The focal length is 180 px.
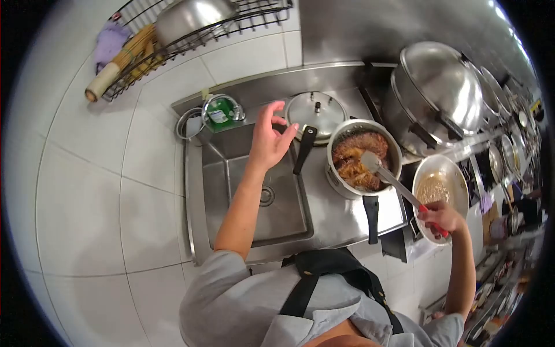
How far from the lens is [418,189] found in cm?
63.2

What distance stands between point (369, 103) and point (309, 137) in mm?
362

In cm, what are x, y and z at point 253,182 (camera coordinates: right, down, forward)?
(-4.7, 2.7, 33.8)

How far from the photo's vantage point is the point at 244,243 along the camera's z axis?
1.214ft

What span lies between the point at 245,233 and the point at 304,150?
415 millimetres

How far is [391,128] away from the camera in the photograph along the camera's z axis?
0.63 meters

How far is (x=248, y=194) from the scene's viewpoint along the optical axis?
0.34 meters

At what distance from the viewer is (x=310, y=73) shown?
747 millimetres

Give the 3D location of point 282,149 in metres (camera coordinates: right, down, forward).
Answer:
(0.007, -0.036, 0.328)

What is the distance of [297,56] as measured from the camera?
23.42 inches

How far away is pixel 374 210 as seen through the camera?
0.47m

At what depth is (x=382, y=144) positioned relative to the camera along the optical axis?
52.1 centimetres

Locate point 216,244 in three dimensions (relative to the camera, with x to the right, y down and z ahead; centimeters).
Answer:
(-14.0, 17.1, 36.2)

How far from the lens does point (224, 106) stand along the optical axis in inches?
26.70

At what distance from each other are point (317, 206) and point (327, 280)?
0.38 metres

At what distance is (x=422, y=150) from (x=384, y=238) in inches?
20.93
